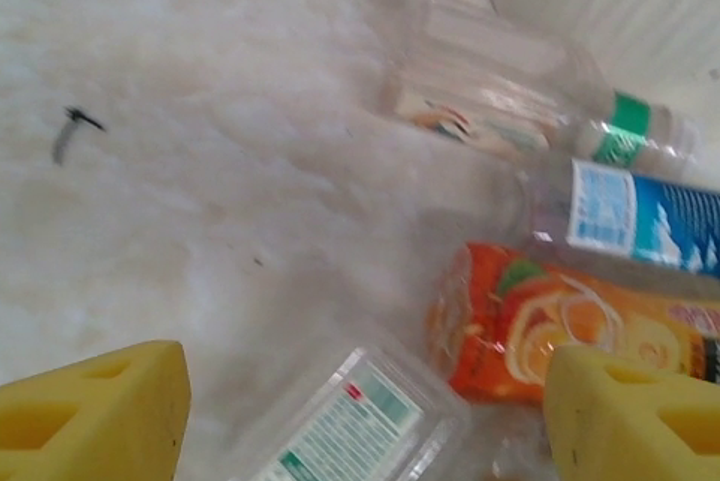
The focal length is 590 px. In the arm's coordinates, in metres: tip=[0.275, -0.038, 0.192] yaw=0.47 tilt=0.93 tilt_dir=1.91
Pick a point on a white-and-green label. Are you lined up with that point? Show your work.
White-and-green label: pixel (343, 445)
Going straight down, the gripper lands at: (306, 413)
Offset right in the picture ≈ 0.013 m
Offset up in the picture ≈ -0.010 m
Picture right, in the arm's axes = (cos(yaw), sin(yaw)) = (cos(0.47), sin(0.47)) = (0.892, 0.453)
Picture up, in the arm's axes = (-sin(yaw), cos(yaw)) = (-0.453, 0.892)
Move = offset right × picture right + offset up × picture up = 0.013 × (0.892, 0.453) + (-0.010) × (-0.453, 0.892) = (0.016, -0.003) m
Target = tip + move = (0.275, -0.038) + (0.016, -0.003) = (0.291, -0.041) m
Distance to move = √(0.016² + (-0.003)²) = 0.016 m
Lined up (within 0.02 m)? 0.016 < 0.02, so yes
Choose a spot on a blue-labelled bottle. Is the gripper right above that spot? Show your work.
Blue-labelled bottle: pixel (672, 221)
Going straight down, the gripper lands at: (306, 413)
Offset right in the picture ≈ 0.157 m
Offset up in the picture ≈ 0.079 m
Picture right, in the arm's axes = (cos(yaw), sin(yaw)) = (cos(0.47), sin(0.47)) = (0.892, 0.453)
Picture up, in the arm's axes = (-sin(yaw), cos(yaw)) = (-0.453, 0.892)
Move = offset right × picture right + offset up × picture up = 0.157 × (0.892, 0.453) + 0.079 × (-0.453, 0.892) = (0.104, 0.142) m
Target = tip + move = (0.275, -0.038) + (0.104, 0.142) = (0.379, 0.104) m
Distance to move = √(0.104² + 0.142²) = 0.176 m
Lined up (within 0.02 m)? 0.176 ≥ 0.02, so no
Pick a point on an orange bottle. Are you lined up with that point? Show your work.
Orange bottle: pixel (598, 325)
Going straight down, the gripper lands at: (306, 413)
Offset right in the picture ≈ 0.112 m
Offset up in the picture ≈ 0.032 m
Picture right, in the arm's axes = (cos(yaw), sin(yaw)) = (cos(0.47), sin(0.47)) = (0.892, 0.453)
Picture up, in the arm's axes = (-sin(yaw), cos(yaw)) = (-0.453, 0.892)
Move = offset right × picture right + offset up × picture up = 0.112 × (0.892, 0.453) + 0.032 × (-0.453, 0.892) = (0.085, 0.079) m
Target = tip + move = (0.275, -0.038) + (0.085, 0.079) = (0.360, 0.041) m
Distance to move = √(0.085² + 0.079²) = 0.116 m
Lined up (within 0.02 m)? 0.116 ≥ 0.02, so no
